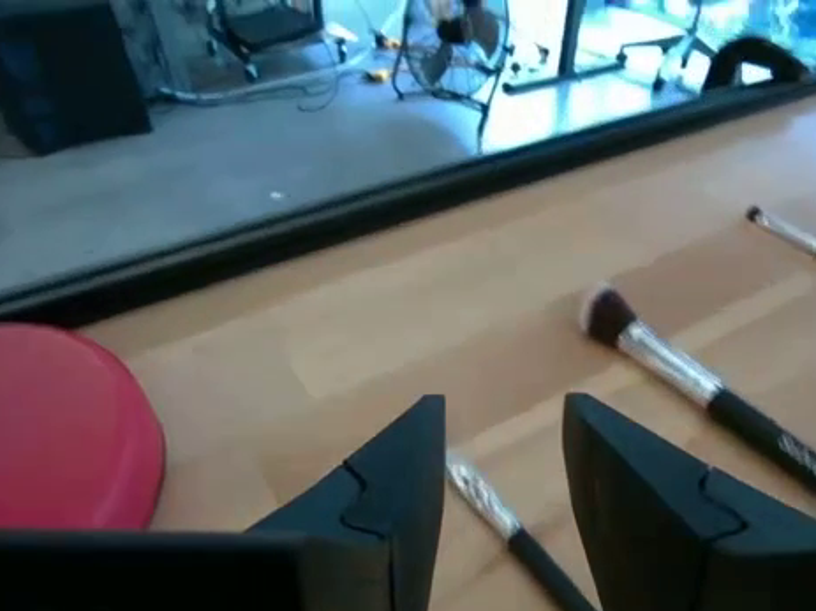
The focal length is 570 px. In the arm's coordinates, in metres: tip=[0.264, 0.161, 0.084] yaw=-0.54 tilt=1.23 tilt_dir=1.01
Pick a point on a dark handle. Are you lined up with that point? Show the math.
Dark handle: at (735, 414)
Spot straight below the gripper: below the picture
Error right in the picture ≈ 0.112 m
Error up in the picture ≈ 0.078 m
Picture right, in the arm's axes = (cos(yaw), sin(yaw)) = (cos(-0.54), sin(-0.54)) = (0.858, -0.514)
Picture up, in the arm's axes = (-sin(yaw), cos(yaw)) = (0.514, 0.858)
Move = error right · picture right + error up · picture up = 0.112 · (0.858, -0.514) + 0.078 · (0.514, 0.858) = (0.136, 0.009) m
Goal = tip + move = (0.264, 0.161) + (0.136, 0.009) = (0.400, 0.170) m
Length of the move = √(0.136² + 0.009²) = 0.136 m
Lined up (within 0.02 m)? 0.136 ≥ 0.02, so no
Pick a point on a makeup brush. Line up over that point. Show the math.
Makeup brush: at (614, 326)
Spot straight below the gripper: below the picture
Error right in the picture ≈ 0.074 m
Error up in the picture ≈ 0.127 m
Picture right, in the arm's axes = (cos(yaw), sin(yaw)) = (cos(-0.54), sin(-0.54)) = (0.858, -0.514)
Picture up, in the arm's axes = (-sin(yaw), cos(yaw)) = (0.514, 0.858)
Move = error right · picture right + error up · picture up = 0.074 · (0.858, -0.514) + 0.127 · (0.514, 0.858) = (0.129, 0.071) m
Goal = tip + move = (0.264, 0.161) + (0.129, 0.071) = (0.393, 0.232) m
Length of the move = √(0.129² + 0.071²) = 0.147 m
Already lined up (within 0.02 m)? 0.147 ≥ 0.02, so no
